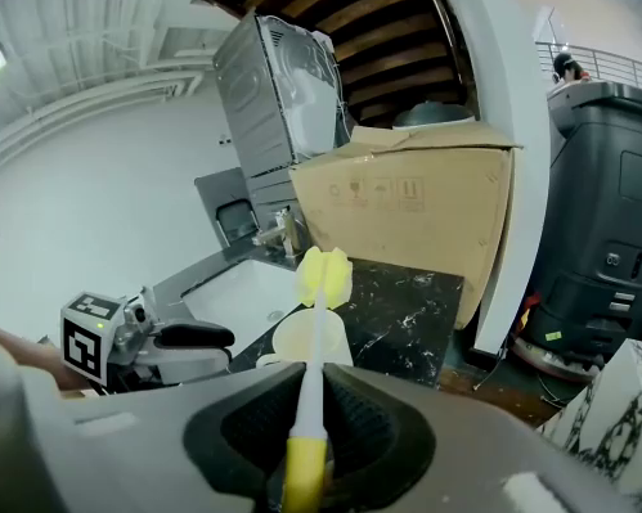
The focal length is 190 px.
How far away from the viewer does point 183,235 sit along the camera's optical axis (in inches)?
77.49

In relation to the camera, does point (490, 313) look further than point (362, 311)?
Yes

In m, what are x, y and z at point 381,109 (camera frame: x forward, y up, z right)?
(1.936, 1.719, 0.710)

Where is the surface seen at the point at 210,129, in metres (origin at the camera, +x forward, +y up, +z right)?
(2.068, 1.676, -1.414)

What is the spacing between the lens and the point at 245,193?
2436 millimetres

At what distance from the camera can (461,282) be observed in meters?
0.351

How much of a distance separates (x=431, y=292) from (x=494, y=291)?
35.7 cm

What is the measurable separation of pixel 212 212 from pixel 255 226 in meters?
0.605

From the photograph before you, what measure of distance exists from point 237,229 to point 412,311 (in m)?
2.452

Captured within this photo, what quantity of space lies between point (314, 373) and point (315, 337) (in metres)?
0.033

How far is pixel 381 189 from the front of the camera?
373mm

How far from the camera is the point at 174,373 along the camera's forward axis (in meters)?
0.151

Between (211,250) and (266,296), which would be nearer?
(266,296)

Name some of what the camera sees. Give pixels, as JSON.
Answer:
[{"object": "cup", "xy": [301, 342]}]

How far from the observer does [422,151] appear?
0.279 meters

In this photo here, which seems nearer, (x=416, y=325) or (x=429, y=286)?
(x=416, y=325)

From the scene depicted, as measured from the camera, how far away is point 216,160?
7.185ft

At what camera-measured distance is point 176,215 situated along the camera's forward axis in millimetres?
1898
